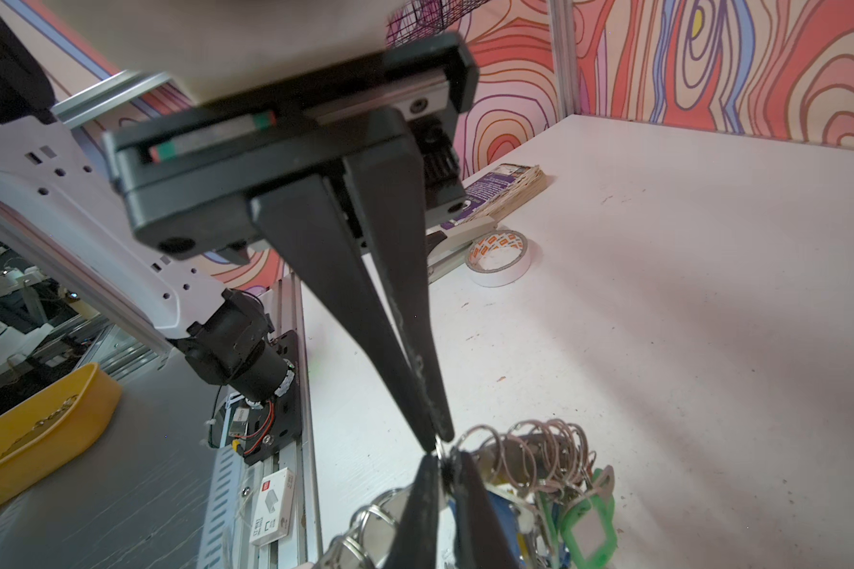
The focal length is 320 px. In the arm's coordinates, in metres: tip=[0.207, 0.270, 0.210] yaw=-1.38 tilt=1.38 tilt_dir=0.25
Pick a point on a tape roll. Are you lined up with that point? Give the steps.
Tape roll: at (500, 254)
Where the gripper would land if lowered straight down: (438, 470)
Error right in the image ≈ 0.035 m
Error up in the image ≈ 0.343 m
Image right, in the arm's axes = (cos(yaw), sin(yaw)) = (cos(-1.38), sin(-1.38)) = (0.190, -0.982)
Image up, in the arm's axes = (-sin(yaw), cos(yaw)) = (0.982, 0.190)
Move = error right × image right + error up × image up = 0.035 × (0.190, -0.982) + 0.343 × (0.982, 0.190) = (0.343, 0.031) m
New position = tip + move = (0.207, 0.270) + (0.343, 0.031) = (0.550, 0.301) m
Distance to move = √(0.343² + 0.031²) = 0.344 m
Lined up (within 0.02 m)? 0.344 ≥ 0.02, so no
